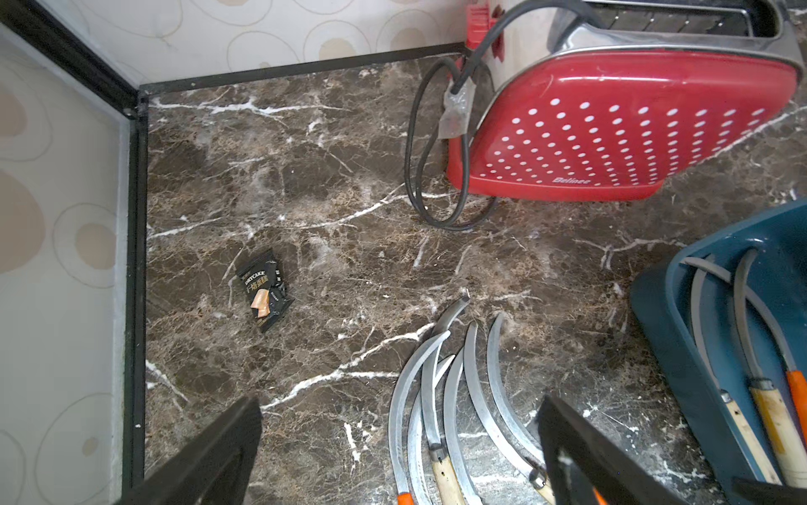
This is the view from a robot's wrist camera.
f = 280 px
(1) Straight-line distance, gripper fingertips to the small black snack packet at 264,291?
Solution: 28.3 centimetres.
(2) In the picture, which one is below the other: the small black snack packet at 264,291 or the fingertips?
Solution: The fingertips.
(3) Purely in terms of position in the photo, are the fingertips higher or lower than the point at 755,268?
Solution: Lower.
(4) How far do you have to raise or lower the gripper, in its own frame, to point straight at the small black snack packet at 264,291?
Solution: Down by 9.9 centimetres.
